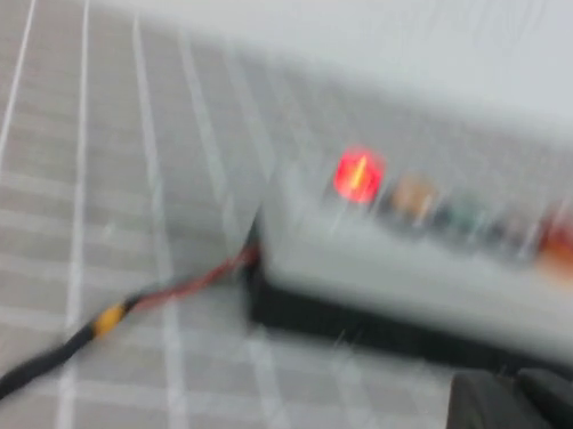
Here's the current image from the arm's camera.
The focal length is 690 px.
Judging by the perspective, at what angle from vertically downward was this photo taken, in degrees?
63

